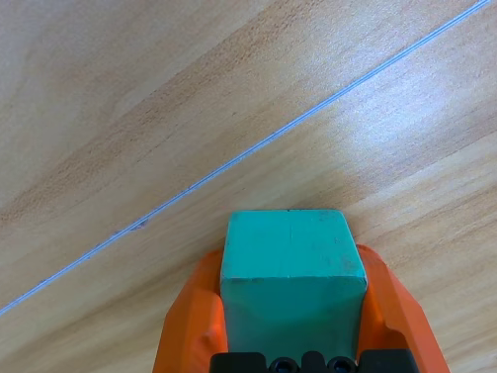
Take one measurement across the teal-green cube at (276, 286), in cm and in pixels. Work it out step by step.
Actual size ≈ 4.0 cm
Edges: (220, 286), (366, 286)
Size in pixels = 366 − 220 = 146 px
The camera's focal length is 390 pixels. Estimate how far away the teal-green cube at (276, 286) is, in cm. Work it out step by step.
Depth = focal length × actual size / size in pixels = 390 × 4.0 / 146 = 10.7 cm
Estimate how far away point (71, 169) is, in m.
0.13
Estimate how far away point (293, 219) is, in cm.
13.2
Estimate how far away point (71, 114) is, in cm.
12.3
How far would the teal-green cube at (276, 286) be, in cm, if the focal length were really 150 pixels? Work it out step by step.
Depth = focal length × actual size / size in pixels = 150 × 4.0 / 146 = 4.1 cm
